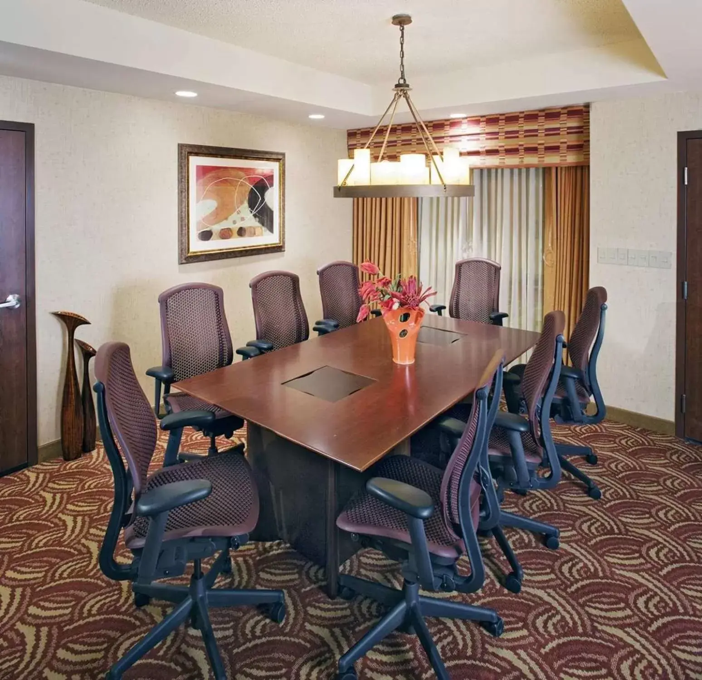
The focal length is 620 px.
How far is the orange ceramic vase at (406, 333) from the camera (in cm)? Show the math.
Endpoints: (403, 307), (403, 365)
Physical span: about 30.6 cm
Span in pixels = 365 - 307 = 58 px
Depth = focal length * physical span / span in pixels = 620 * 30.6 / 58 = 327.1 cm
